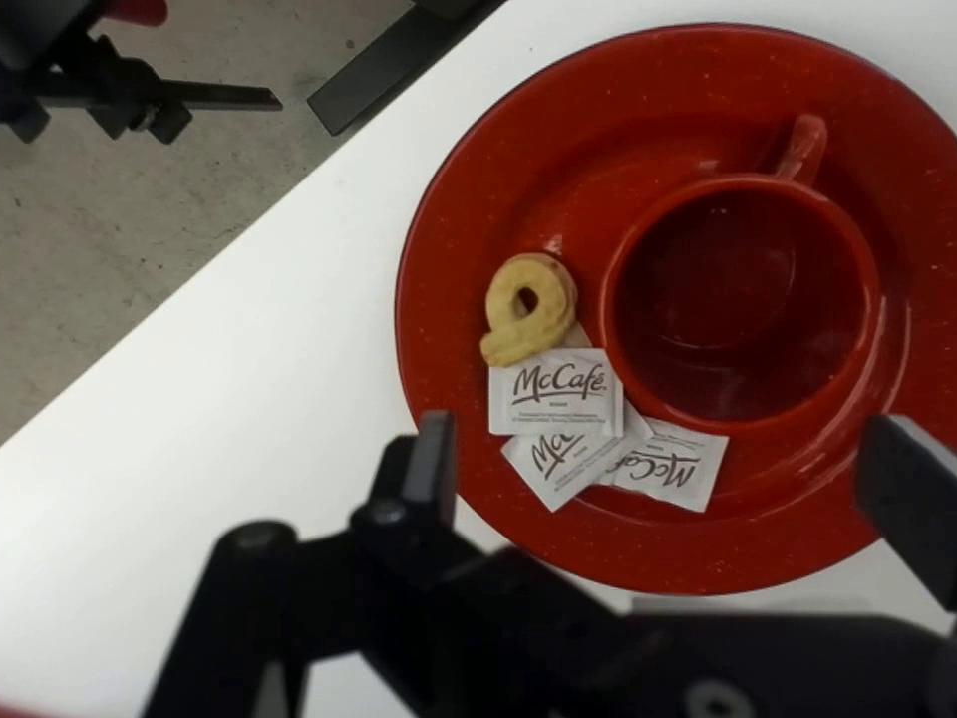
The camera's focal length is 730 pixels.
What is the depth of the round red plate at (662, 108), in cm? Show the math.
Real size ≈ 26.8 cm
Edges: (488, 522), (909, 92)
Size in the image = √((909 − 488)² + (522 − 92)²) = 602 px
Distance from the camera = focal length × real size / size in the image = 730 × 26.8 / 602 = 32.5 cm
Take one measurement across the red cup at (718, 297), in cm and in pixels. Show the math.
Real size ≈ 10.0 cm
Edges: (602, 339), (866, 244)
Size in the image = √((866 − 602)² + (339 − 244)²) = 281 px
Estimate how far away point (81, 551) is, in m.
0.450
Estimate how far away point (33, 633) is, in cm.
47.6
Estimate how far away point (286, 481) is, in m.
0.413
